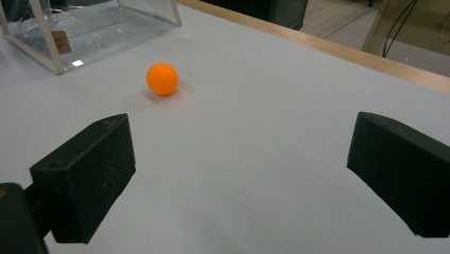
[request] Would a 2 centimeters slot accommodate the orange ball seen at (161,73) widthwise?
[reply] No
[request] Compare the depth of the orange ball seen at (161,73) and the small tan label seen at (59,36); which is closer to the camera?
[reply] The orange ball
